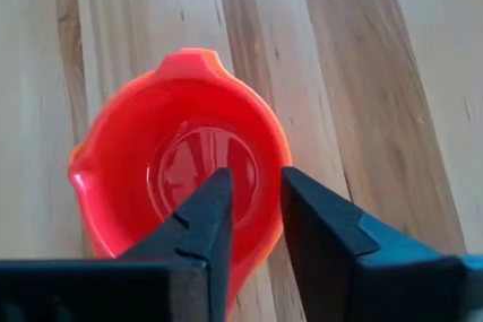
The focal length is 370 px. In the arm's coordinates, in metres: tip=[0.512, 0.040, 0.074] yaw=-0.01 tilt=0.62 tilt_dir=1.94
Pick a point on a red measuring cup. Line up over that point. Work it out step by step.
Red measuring cup: pixel (179, 170)
Spot straight below the gripper: (287, 189)
Offset right in the image ≈ -0.049 m
Offset up in the image ≈ 0.009 m
Image right, in the arm's axes = (cos(yaw), sin(yaw)) = (cos(-0.01), sin(-0.01)) = (1.000, -0.010)
Image up, in the arm's axes = (-sin(yaw), cos(yaw)) = (0.010, 1.000)
Move = offset right × image right + offset up × image up = -0.049 × (1.000, -0.010) + 0.009 × (0.010, 1.000) = (-0.049, 0.009) m
Target = tip + move = (0.512, 0.040) + (-0.049, 0.009) = (0.463, 0.049) m
Distance to move = √((-0.049)² + 0.009²) = 0.050 m
Lined up already (within 0.02 m)? 0.050 ≥ 0.02, so no
